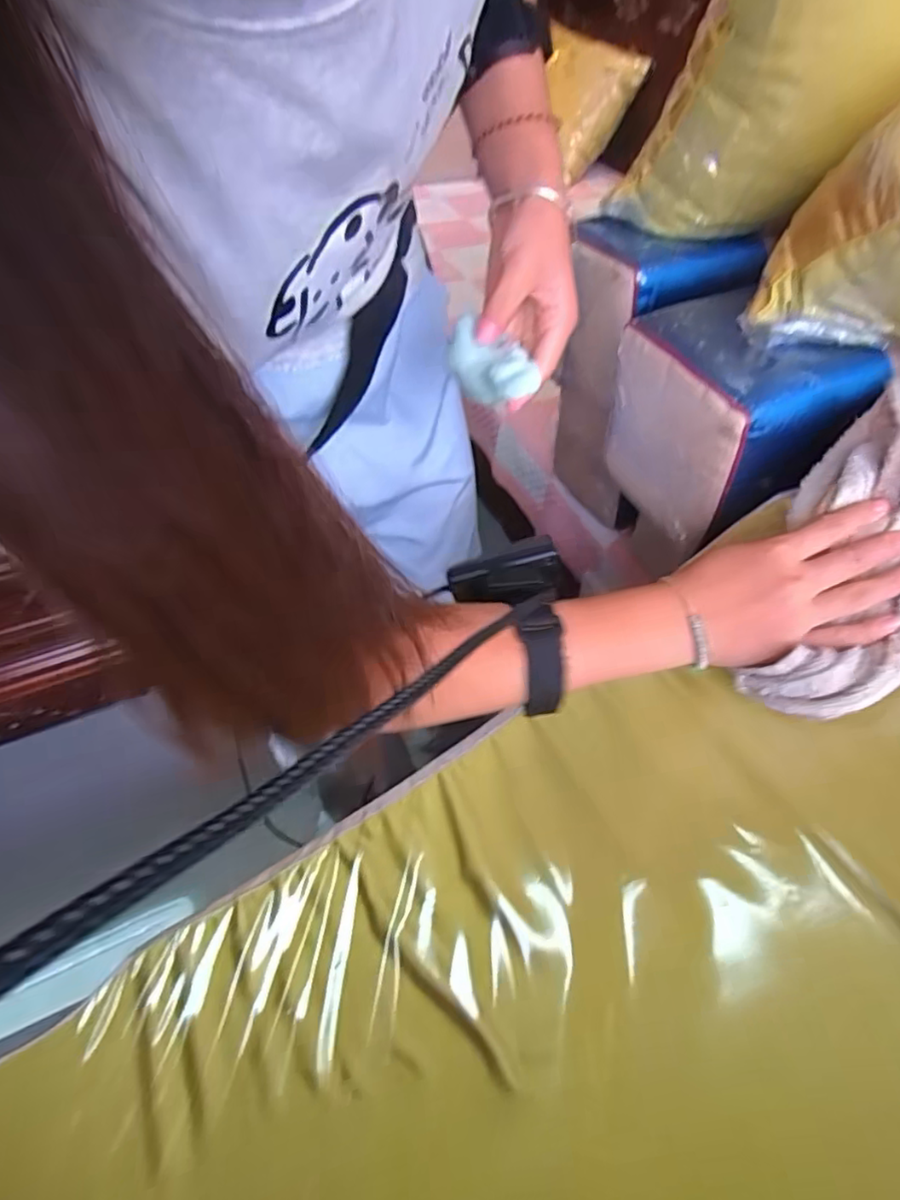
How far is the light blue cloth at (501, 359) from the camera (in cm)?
39.0
